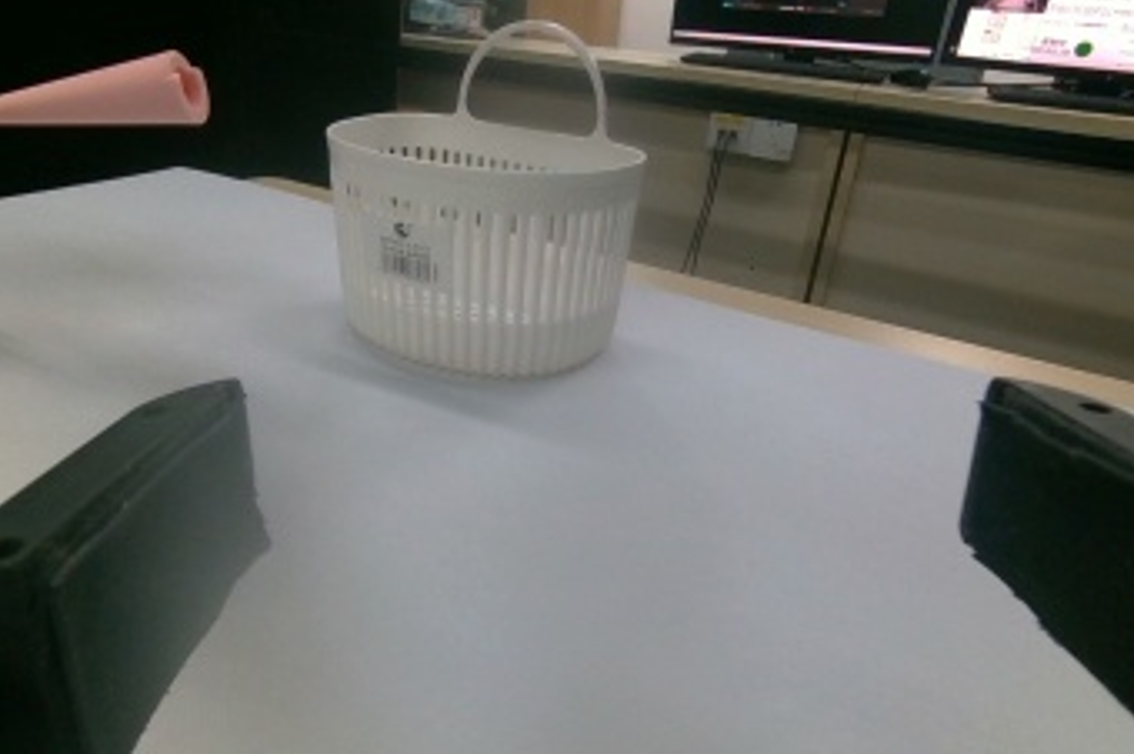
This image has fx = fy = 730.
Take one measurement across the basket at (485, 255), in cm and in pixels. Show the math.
True span ≈ 14.4 cm
Edges: (335, 198), (638, 198)
Span in the image = 638 - 335 = 303 px
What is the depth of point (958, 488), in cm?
29.2
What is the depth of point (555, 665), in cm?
20.2
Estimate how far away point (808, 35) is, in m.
1.650
